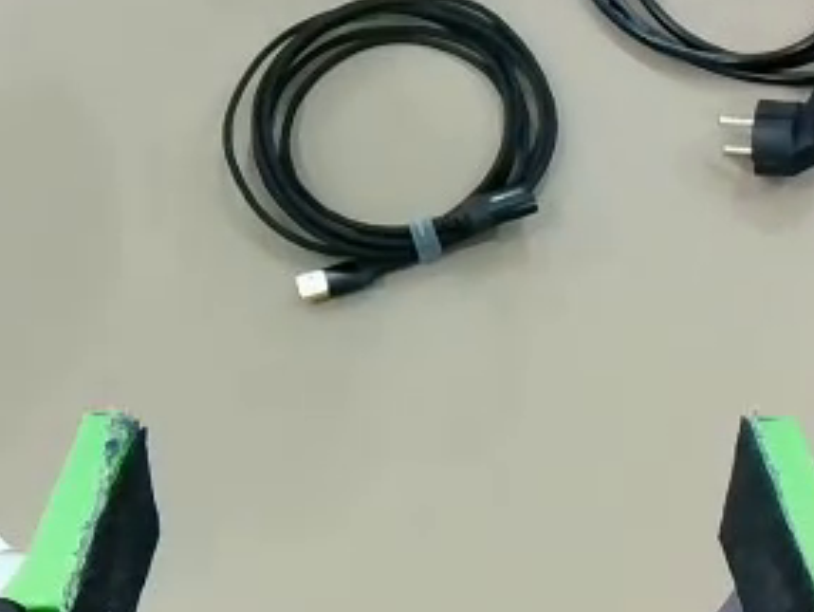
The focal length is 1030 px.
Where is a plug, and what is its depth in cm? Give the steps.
Location: (789, 132)
Opposite edges: (778, 102), (802, 172)
Size in pixels = sqrt((802 - 778)^2 + (172 - 102)^2) = 74 px
Actual size: about 3.5 cm
Distance from the camera = focal length * actual size / size in pixels = 1030 * 3.5 / 74 = 48.7 cm
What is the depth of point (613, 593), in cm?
41.7
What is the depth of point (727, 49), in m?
0.50
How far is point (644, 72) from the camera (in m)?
0.51
